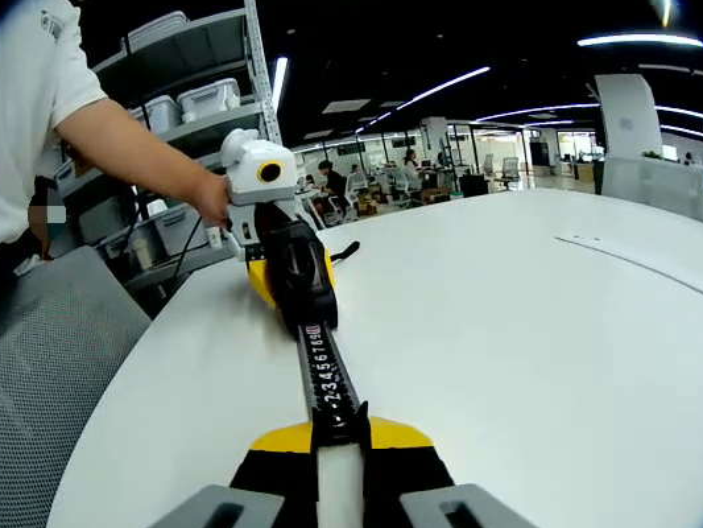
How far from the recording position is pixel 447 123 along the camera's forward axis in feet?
17.103

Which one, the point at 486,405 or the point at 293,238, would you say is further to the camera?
the point at 293,238

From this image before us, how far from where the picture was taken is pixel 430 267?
1.009 feet

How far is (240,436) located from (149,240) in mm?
1413

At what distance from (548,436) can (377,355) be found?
0.118 metres

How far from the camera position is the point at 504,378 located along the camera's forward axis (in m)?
0.128

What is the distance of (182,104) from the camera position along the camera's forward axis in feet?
3.229

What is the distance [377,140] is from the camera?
549.9cm

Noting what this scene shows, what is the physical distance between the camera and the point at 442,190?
14.230ft

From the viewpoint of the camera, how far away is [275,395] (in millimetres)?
154

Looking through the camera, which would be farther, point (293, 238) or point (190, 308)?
point (190, 308)

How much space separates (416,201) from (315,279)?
185.63 inches

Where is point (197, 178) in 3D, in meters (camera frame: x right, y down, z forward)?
(-0.198, -0.115, 0.311)

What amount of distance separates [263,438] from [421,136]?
6.304 metres

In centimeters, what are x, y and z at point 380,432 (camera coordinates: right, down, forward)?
(1.1, 6.1, 8.8)

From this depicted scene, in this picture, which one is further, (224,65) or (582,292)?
(224,65)

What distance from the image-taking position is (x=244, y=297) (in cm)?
33.3

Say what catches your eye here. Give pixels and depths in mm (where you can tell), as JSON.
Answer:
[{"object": "case", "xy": [301, 279], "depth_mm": 203}, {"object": "blade", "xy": [327, 379], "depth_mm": 137}, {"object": "office chair", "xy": [9, 386]}]
